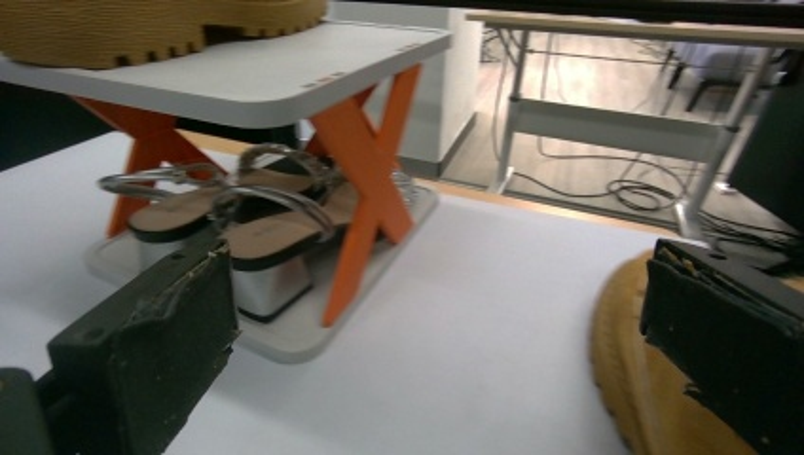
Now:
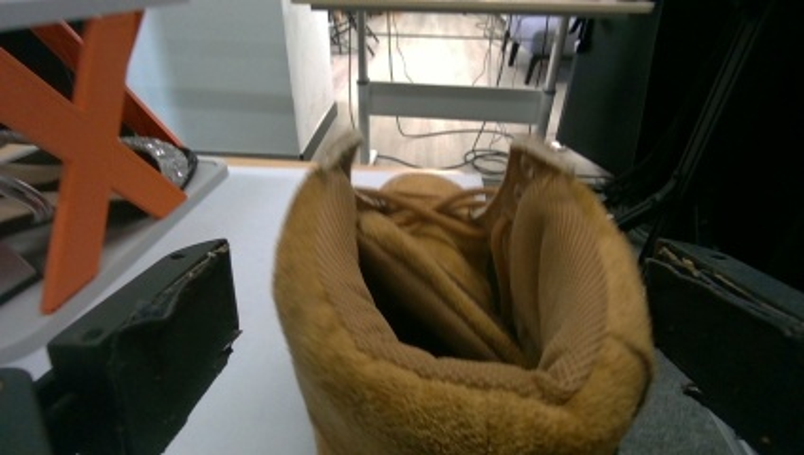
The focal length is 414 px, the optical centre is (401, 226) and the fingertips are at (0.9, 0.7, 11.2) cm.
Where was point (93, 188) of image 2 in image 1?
[371, 219]
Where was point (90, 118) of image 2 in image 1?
[383, 158]
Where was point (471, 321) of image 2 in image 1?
out of view
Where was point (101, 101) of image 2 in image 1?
[391, 143]
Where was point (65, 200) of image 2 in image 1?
[355, 229]
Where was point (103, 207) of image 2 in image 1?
[371, 234]
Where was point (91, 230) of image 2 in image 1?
[362, 254]
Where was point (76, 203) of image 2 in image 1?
[361, 232]
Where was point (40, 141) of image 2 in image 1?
[356, 180]
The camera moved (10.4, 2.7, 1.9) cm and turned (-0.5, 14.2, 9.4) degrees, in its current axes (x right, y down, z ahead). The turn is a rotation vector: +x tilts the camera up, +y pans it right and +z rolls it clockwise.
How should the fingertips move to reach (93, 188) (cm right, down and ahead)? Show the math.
Match in image 1: (371, 219)
Lens distortion: small
Without the rotation = (371, 219) rotated by (0.5, -14.2, -9.4) degrees = (263, 229)
Disparity in x = 263 - 93 = 170 px
Pixels from centre = 263 - 401 = -138 px
Depth = (focal length · move right - pixels from centre · move ahead) / disparity = (414 · 10.4 - (-138) · 1.9) / 170 = (4305.6 - (-262.2)) / 170 = 4567.8 / 170 = 26.9 cm
Right of the camera ≈ -20.2 cm
Down from the camera ≈ -2.5 cm
Offset = (right, down, depth) - fingertips = (-20.2, -2.5, 26.9) - (0.9, 0.7, 11.2) = (-21.1, -3.2, 15.7) cm
Would the fingertips close on that exact spot? no
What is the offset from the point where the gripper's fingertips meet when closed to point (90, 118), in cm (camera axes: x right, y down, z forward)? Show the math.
Match in image 1: (383, 158)
Lens distortion: small
Without the rotation = (383, 158) rotated by (0.5, -14.2, -9.4) degrees = (265, 164)
Disparity in x = 265 - 90 = 175 px
Pixels from centre = 265 - 401 = -136 px
Depth = (focal length · move right - pixels from centre · move ahead) / disparity = (414 · 10.4 - (-136) · 1.9) / 175 = (4305.6 - (-258.4)) / 175 = 4564 / 175 = 26.1 cm
Right of the camera ≈ -19.9 cm
Down from the camera ≈ -6.9 cm
Offset = (right, down, depth) - fingertips = (-19.9, -6.9, 26.1) - (0.9, 0.7, 11.2) = (-20.8, -7.6, 14.9) cm
Would the fingertips close on that exact spot? no
